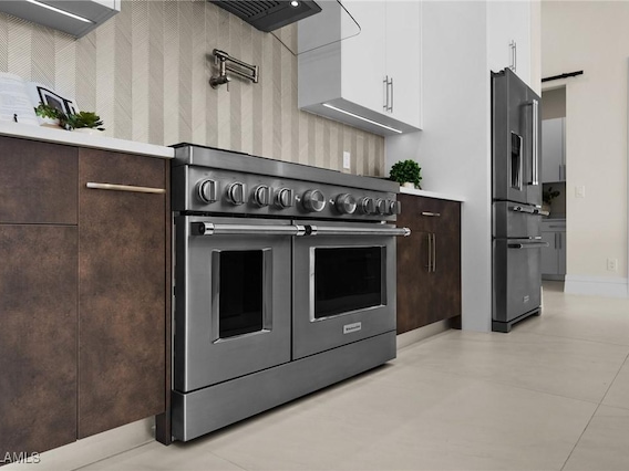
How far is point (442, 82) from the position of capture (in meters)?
3.19

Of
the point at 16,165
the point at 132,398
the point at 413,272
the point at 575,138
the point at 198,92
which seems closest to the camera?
the point at 16,165

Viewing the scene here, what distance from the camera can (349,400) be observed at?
180 cm

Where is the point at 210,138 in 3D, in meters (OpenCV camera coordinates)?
(-0.47, -0.44, 2.18)

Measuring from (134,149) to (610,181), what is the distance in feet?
16.5

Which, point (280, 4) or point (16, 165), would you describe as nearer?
point (16, 165)

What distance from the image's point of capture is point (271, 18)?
2.30 metres

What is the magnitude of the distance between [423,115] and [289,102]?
1.10 meters

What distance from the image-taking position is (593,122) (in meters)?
4.99

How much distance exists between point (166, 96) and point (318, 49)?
0.94 m

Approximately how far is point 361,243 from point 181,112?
96 centimetres

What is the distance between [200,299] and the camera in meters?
1.44

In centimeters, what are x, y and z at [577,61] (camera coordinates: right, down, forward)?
(282, -187, 513)

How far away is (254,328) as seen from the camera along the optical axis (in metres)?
1.61

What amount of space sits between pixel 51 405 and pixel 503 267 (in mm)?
2648

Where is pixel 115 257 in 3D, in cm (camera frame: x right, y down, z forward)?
(-53, 6, 130)

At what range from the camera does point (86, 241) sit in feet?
4.06

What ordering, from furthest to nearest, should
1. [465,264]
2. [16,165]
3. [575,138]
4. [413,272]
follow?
1. [575,138]
2. [465,264]
3. [413,272]
4. [16,165]

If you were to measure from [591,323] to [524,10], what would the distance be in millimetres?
2394

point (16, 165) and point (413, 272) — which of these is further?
point (413, 272)

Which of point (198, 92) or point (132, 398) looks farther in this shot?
point (198, 92)

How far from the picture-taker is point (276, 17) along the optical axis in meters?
2.29

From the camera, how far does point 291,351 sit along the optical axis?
1731 millimetres
